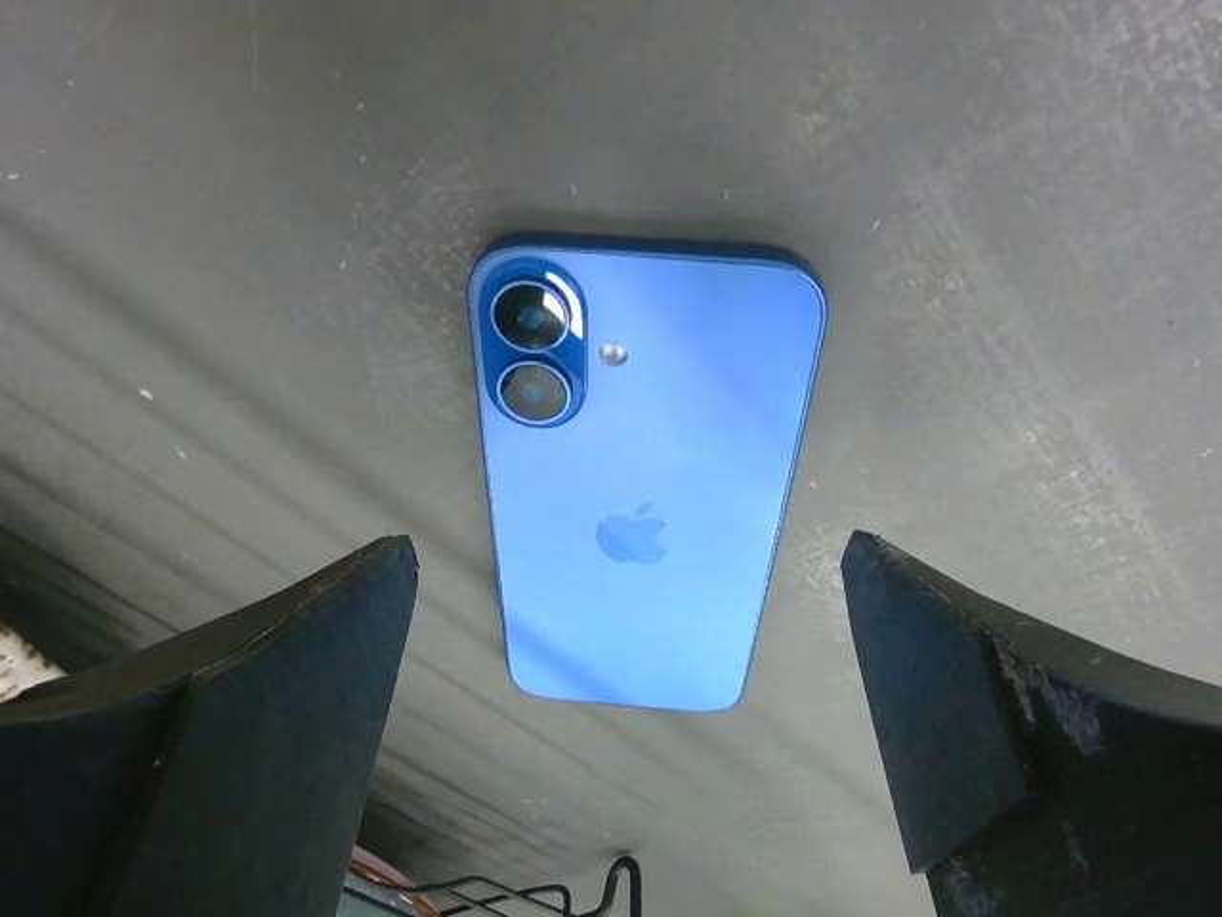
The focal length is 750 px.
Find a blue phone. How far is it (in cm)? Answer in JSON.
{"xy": [646, 367], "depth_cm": 15.4}
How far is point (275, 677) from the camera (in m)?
0.093
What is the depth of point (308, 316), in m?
0.162
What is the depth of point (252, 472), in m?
0.192
